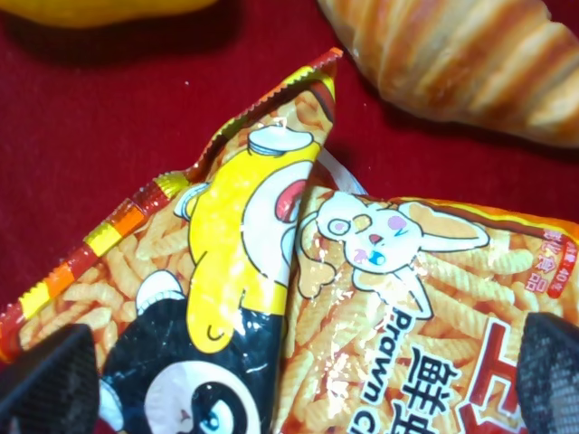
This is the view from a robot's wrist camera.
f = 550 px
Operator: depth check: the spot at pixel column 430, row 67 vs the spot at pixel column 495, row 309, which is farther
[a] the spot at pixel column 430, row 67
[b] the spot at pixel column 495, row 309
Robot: a
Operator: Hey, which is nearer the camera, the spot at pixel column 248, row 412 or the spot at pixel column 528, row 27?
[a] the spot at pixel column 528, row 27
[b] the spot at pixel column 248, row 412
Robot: b
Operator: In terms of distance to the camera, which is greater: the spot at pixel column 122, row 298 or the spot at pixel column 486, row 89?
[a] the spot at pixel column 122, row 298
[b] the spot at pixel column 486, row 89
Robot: b
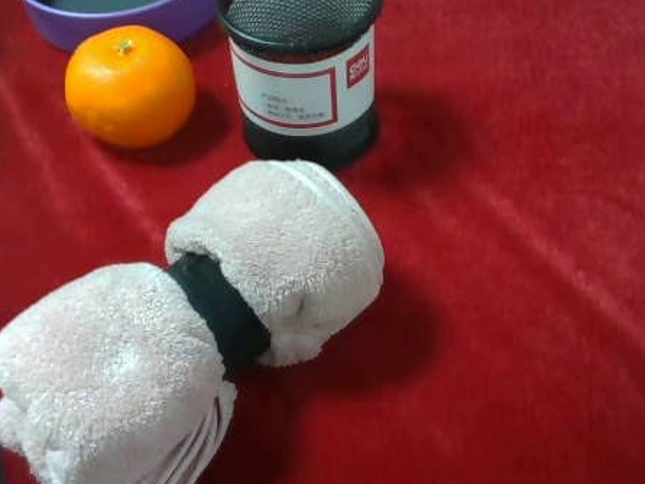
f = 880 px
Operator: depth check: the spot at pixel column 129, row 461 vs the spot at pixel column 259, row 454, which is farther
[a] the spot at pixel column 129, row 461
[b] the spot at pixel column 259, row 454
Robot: b
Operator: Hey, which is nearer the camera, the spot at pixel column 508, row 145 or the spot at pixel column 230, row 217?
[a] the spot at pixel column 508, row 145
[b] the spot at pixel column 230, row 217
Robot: b
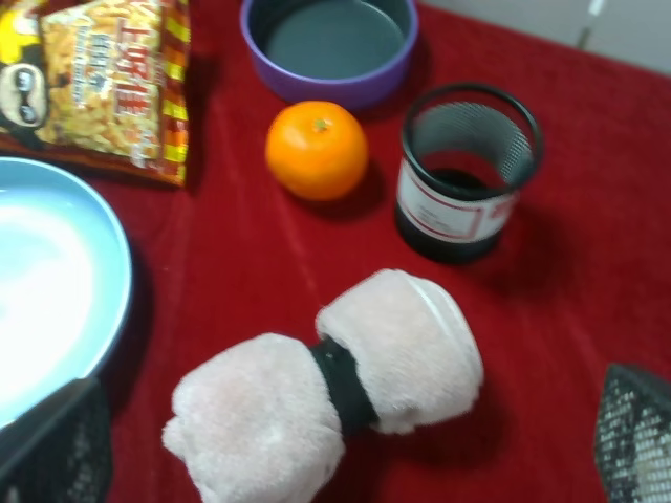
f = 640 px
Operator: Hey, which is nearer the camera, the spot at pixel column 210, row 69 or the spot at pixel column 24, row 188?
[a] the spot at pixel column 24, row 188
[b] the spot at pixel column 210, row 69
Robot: a
